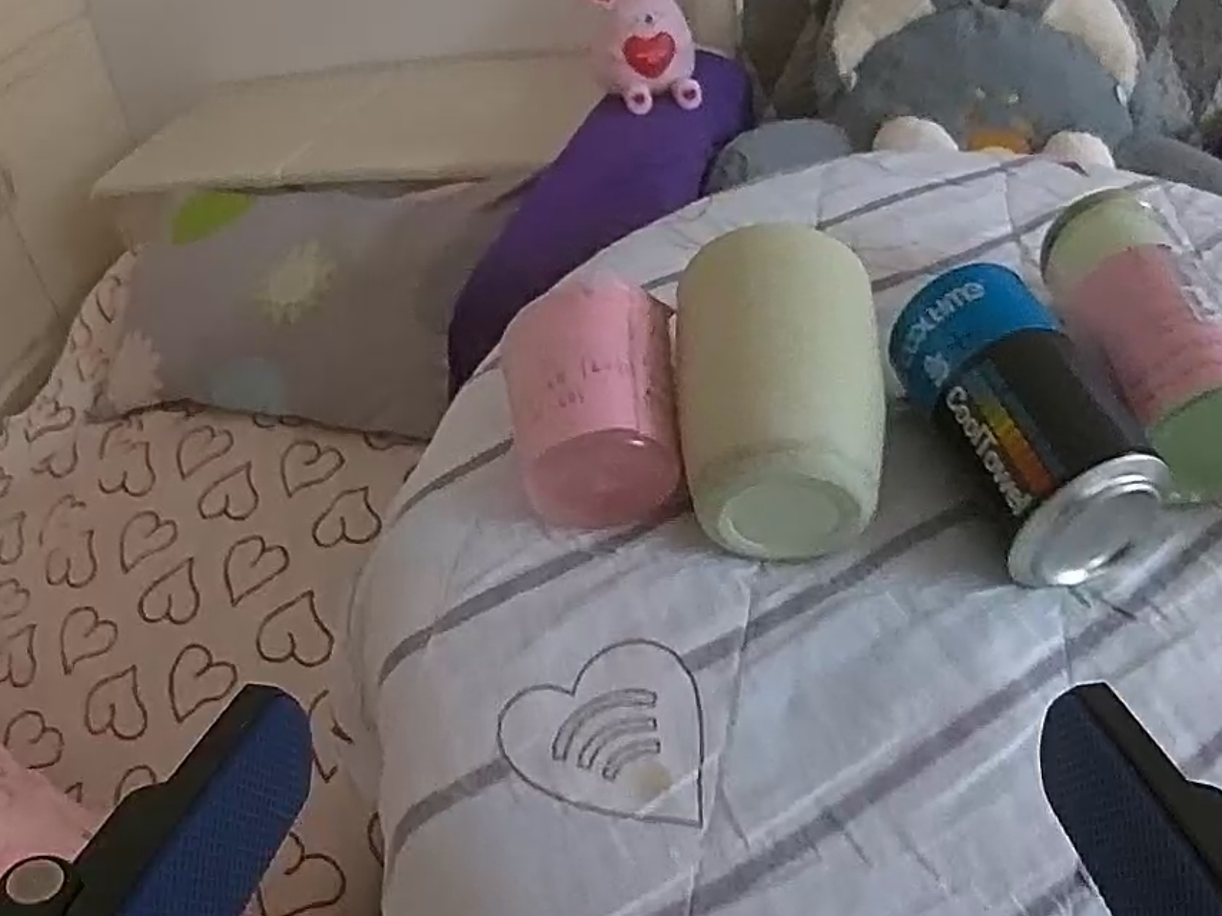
Input: After turning the printed photo 360 degrees, which side of the grey cat plush is the pink cup at [585, 402] on, right or left?
Output: Left
Input: Camera's view: is leftward or rightward the way to push the grey cat plush so it ends up touching the pink cup at [585, 402]?
Output: Leftward
